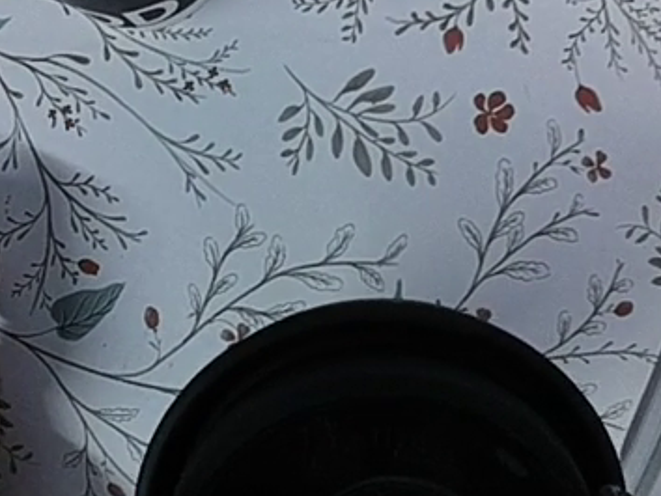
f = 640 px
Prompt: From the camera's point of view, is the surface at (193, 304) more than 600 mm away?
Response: no

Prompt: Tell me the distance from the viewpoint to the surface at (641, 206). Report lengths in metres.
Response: 0.225 m or so.

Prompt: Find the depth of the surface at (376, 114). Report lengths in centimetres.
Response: It's 22.6 cm away.

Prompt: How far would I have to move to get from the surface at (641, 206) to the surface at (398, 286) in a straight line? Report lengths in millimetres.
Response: I get 100 mm.

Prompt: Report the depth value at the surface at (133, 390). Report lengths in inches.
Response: About 8.9 in.

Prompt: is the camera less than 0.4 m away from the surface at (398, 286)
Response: yes

